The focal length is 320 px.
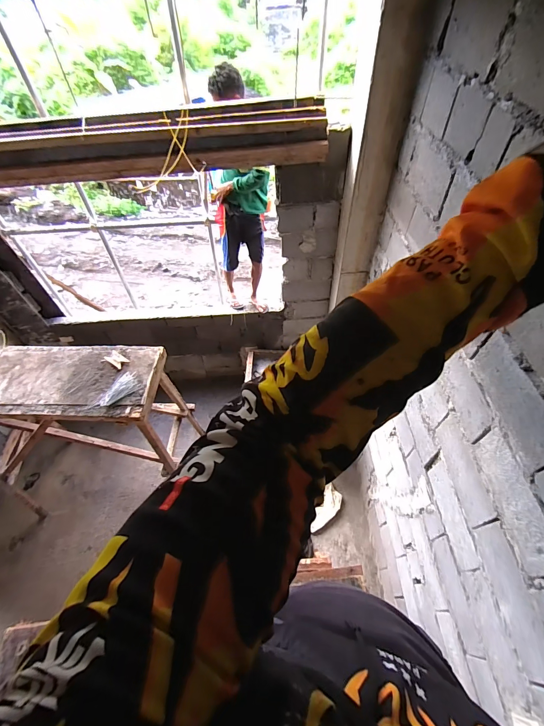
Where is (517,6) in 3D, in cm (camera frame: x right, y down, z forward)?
(62.7, -91.1, 82.2)

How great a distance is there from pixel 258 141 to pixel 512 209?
5.841 ft

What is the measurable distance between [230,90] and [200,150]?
1.058m

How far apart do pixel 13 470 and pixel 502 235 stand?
2.561 m

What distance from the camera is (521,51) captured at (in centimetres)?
82.2

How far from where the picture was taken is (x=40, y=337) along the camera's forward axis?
7.686 feet

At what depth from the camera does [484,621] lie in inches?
42.70

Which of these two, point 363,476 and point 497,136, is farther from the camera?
point 363,476

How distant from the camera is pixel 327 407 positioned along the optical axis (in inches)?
7.91

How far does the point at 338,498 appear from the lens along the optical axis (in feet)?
7.688

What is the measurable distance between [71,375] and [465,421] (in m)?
1.735

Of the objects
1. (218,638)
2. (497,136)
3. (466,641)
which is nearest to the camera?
(218,638)

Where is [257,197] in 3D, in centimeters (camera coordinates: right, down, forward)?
(-9.1, -105.9, 206.6)

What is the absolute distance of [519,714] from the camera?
939mm

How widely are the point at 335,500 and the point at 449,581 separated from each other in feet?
3.530

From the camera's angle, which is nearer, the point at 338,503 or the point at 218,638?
the point at 218,638

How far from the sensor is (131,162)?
169.8 cm

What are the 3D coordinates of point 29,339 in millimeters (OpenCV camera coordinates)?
(-1742, -167, 2311)

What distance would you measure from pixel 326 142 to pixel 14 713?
78.29 inches

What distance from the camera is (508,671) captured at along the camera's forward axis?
0.987 m

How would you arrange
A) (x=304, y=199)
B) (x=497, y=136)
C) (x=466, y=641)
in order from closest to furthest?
(x=497, y=136)
(x=466, y=641)
(x=304, y=199)

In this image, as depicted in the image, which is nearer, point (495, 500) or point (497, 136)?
point (497, 136)

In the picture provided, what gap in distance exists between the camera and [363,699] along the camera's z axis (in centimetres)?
20.7
